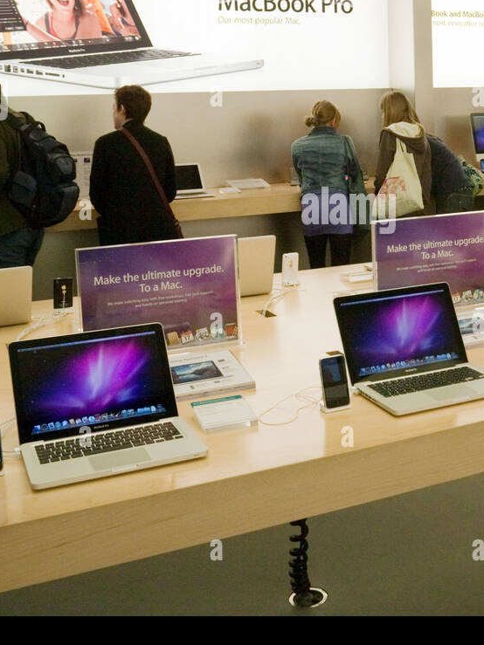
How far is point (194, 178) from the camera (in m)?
5.512
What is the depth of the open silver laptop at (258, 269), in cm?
336.9
